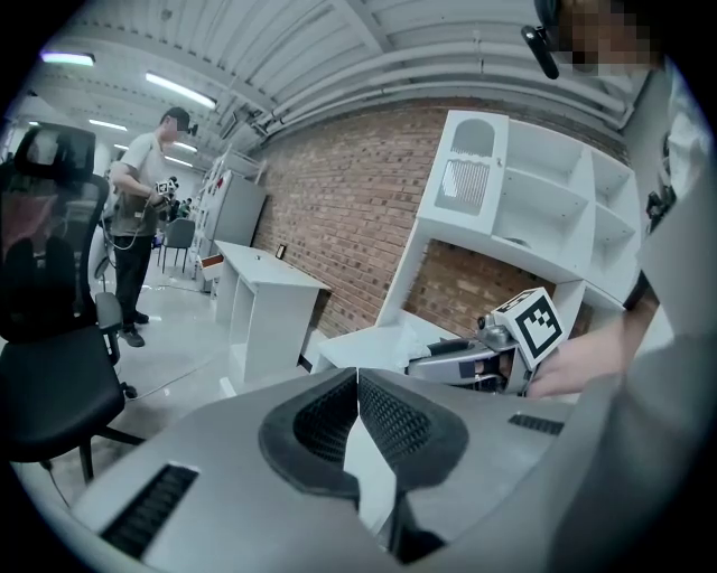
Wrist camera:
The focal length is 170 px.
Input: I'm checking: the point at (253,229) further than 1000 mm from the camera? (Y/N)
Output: Y
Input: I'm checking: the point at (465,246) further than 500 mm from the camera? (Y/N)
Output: Y
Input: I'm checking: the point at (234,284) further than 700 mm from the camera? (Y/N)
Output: Y
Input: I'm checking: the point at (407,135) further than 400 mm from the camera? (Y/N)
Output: Y
